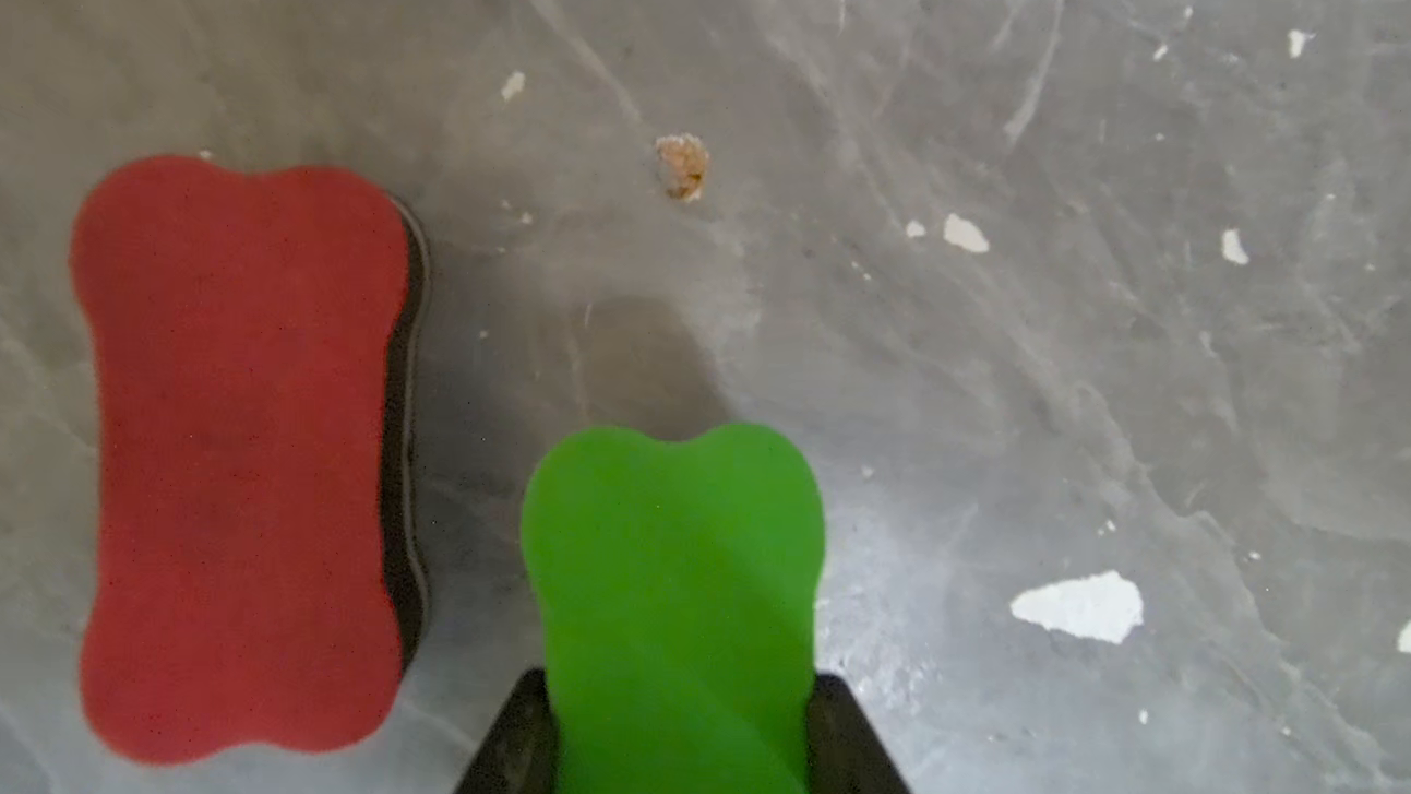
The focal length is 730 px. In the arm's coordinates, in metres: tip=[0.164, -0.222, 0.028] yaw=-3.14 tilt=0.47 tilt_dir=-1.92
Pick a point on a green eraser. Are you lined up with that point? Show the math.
Green eraser: at (676, 572)
Spot straight below the gripper: (668, 712)
Gap right in the picture ≈ -0.001 m
Gap up in the picture ≈ 0.021 m
Picture right, in the arm's axes = (cos(yaw), sin(yaw)) = (cos(-3.14), sin(-3.14)) = (-1.000, -0.002)
Picture up, in the arm's axes = (-sin(yaw), cos(yaw)) = (0.002, -1.000)
Move = gap right · picture right + gap up · picture up = -0.001 · (-1.000, -0.002) + 0.021 · (0.002, -1.000) = (0.001, -0.021) m
New position = tip + move = (0.164, -0.222) + (0.001, -0.021) = (0.165, -0.243) m
Length of the move = √(0.001² + (-0.021)²) = 0.021 m
Lined up (within 0.02 m)? 0.021 ≥ 0.02, so no
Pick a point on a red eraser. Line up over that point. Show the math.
Red eraser: at (244, 460)
Spot straight below the gripper: (668, 712)
Gap right in the picture ≈ -0.054 m
Gap up in the picture ≈ 0.032 m
Picture right, in the arm's axes = (cos(yaw), sin(yaw)) = (cos(-3.14), sin(-3.14)) = (-1.000, -0.002)
Picture up, in the arm's axes = (-sin(yaw), cos(yaw)) = (0.002, -1.000)
Move = gap right · picture right + gap up · picture up = -0.054 · (-1.000, -0.002) + 0.032 · (0.002, -1.000) = (0.054, -0.032) m
New position = tip + move = (0.164, -0.222) + (0.054, -0.032) = (0.218, -0.254) m
Length of the move = √(0.054² + (-0.032)²) = 0.063 m
Already lined up (within 0.02 m)? 0.063 ≥ 0.02, so no
